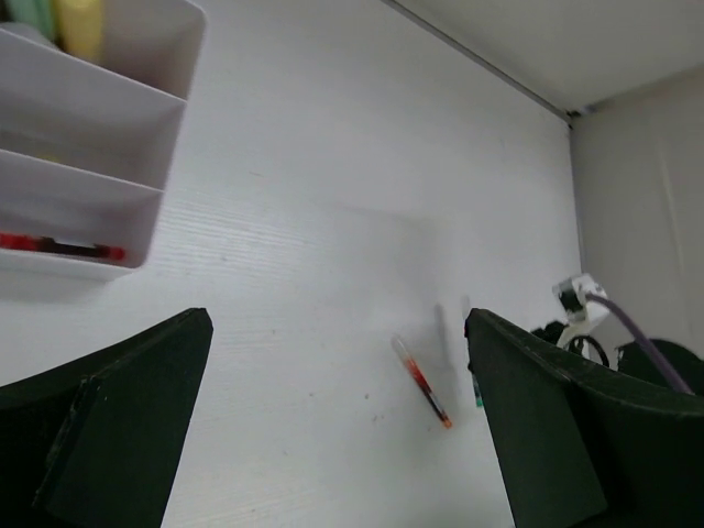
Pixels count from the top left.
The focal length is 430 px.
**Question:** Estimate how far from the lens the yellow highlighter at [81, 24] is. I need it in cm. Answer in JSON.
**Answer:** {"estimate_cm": 23.0}

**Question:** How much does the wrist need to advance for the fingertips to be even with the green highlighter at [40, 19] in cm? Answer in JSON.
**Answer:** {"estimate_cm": 16.2}

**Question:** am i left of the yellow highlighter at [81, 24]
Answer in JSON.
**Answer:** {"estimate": false}

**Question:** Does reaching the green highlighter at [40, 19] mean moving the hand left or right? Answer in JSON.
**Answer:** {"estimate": "left"}

